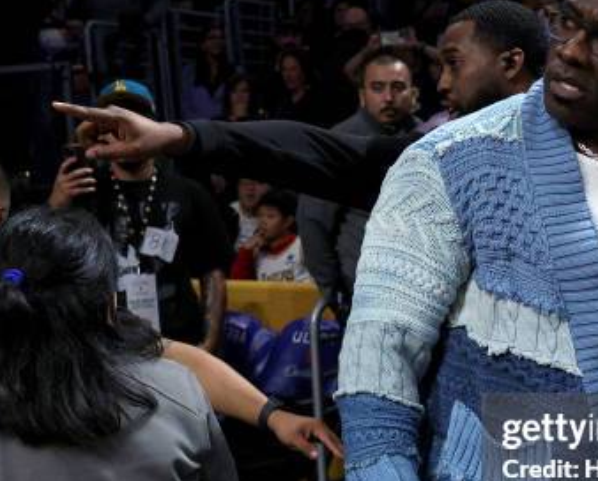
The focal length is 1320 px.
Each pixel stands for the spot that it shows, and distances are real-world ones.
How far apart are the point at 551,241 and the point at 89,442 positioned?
858 millimetres

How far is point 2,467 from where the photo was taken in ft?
7.20

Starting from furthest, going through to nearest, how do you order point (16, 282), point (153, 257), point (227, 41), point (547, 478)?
point (227, 41) → point (153, 257) → point (16, 282) → point (547, 478)

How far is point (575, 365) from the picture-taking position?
1.90 metres

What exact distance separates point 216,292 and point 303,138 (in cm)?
253

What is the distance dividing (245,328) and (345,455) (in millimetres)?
3470

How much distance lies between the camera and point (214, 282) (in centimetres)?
491

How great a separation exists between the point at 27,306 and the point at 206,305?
2674mm

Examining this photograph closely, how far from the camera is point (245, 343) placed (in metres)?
5.38

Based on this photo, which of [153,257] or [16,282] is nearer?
[16,282]

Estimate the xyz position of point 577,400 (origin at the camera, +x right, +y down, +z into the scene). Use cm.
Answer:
(41, 23, 191)

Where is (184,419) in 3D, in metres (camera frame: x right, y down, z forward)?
(-0.20, 0.32, 2.34)

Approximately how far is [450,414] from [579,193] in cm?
38

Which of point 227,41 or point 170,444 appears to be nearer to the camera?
point 170,444

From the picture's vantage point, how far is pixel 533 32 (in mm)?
3096

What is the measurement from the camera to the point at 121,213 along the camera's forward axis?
15.1 feet

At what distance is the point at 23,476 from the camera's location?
2198 millimetres

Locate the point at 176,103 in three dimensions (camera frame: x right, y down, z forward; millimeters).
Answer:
(-913, -1020, 9973)

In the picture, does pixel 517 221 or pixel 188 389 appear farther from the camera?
pixel 188 389

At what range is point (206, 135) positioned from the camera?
223 centimetres

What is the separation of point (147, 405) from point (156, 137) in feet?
1.56

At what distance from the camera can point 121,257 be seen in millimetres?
4539

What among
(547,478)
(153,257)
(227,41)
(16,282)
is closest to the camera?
(547,478)
